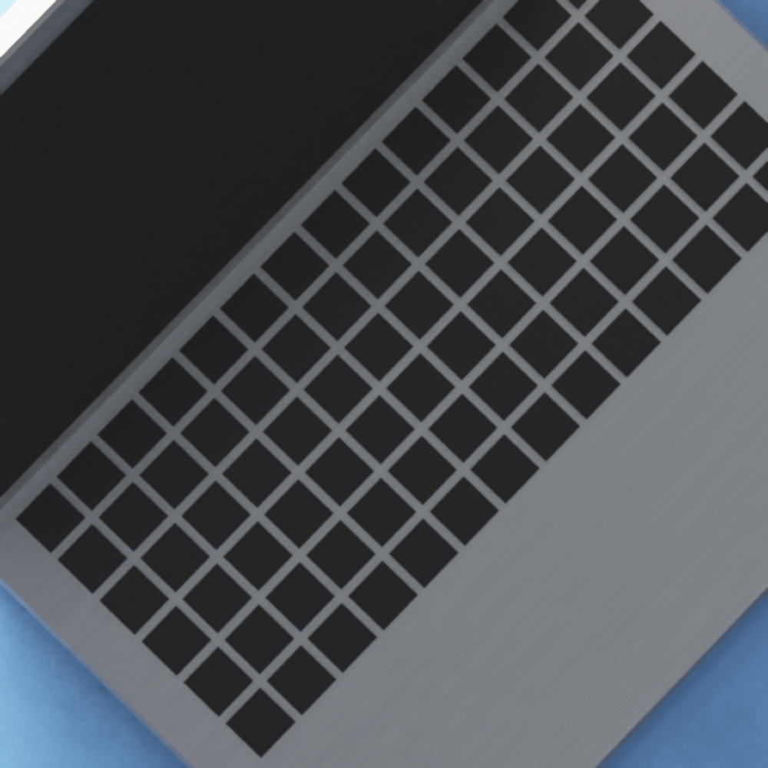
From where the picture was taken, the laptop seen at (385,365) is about 0.502m away.
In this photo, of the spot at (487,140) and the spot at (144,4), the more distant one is the spot at (487,140).
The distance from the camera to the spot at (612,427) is 0.502m.
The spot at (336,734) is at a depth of 0.499m.
